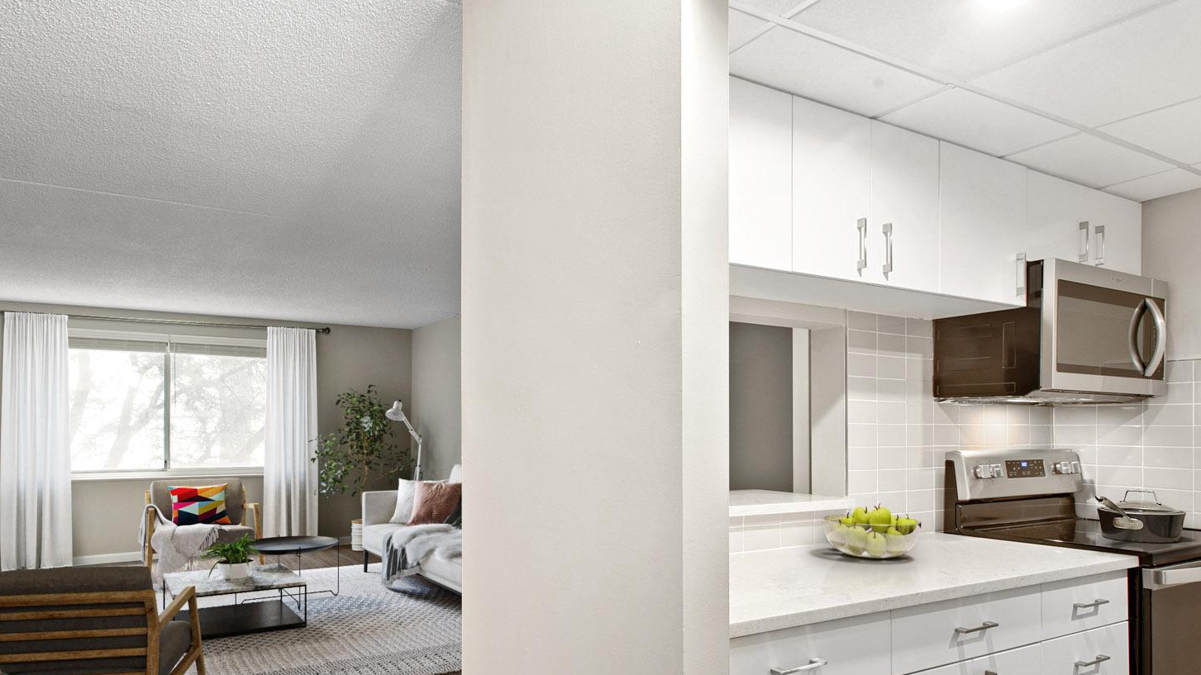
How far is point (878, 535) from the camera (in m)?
2.365
